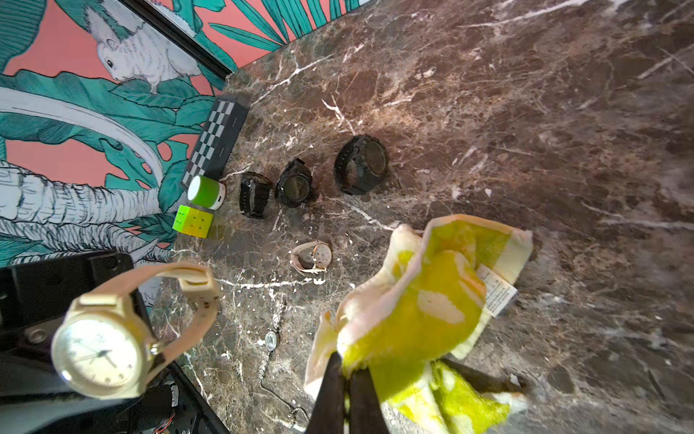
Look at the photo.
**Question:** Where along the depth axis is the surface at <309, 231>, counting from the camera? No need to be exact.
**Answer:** About 0.38 m.

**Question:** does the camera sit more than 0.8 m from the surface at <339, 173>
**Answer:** No.

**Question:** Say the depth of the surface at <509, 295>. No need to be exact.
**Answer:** About 0.21 m.

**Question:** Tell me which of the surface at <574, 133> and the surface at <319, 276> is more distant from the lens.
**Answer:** The surface at <319, 276>.

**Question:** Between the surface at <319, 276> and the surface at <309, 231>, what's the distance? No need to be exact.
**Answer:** About 0.07 m.

